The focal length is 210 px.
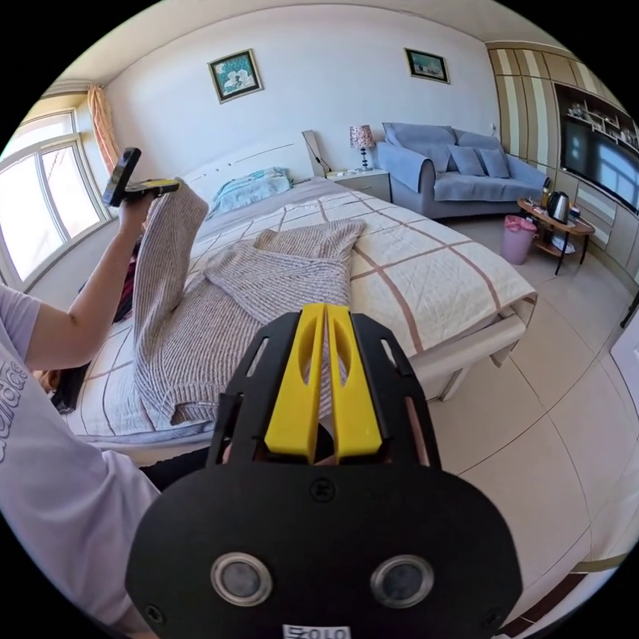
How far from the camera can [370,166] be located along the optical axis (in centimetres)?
202.3

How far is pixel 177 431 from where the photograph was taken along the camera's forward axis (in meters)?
0.340

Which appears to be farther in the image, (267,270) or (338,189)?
(338,189)

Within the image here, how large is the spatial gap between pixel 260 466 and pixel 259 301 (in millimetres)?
352

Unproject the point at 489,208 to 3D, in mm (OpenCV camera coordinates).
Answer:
(1785, -1221, 1596)

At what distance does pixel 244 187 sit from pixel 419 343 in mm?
2030

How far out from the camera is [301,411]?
0.219ft

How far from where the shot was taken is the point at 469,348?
36.3 cm

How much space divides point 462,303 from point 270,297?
346 millimetres

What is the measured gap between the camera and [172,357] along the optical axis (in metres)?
0.364

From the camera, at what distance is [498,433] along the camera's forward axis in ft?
1.813

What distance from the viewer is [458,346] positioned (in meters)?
0.364

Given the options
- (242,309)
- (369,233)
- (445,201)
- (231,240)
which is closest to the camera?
(242,309)

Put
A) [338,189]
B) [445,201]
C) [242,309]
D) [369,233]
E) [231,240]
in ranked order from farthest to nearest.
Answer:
[445,201], [338,189], [231,240], [369,233], [242,309]

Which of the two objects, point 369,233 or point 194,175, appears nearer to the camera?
point 369,233

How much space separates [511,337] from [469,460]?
1.682 feet

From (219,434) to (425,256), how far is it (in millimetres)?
455

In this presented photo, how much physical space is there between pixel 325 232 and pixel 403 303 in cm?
39.0

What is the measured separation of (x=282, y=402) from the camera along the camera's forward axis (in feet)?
0.228

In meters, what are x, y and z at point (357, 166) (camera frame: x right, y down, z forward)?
(0.416, -1.782, 2.036)

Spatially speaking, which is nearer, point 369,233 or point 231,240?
point 369,233

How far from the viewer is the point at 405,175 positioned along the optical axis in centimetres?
156.2

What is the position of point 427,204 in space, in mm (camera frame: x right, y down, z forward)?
(945, -1042, 1557)
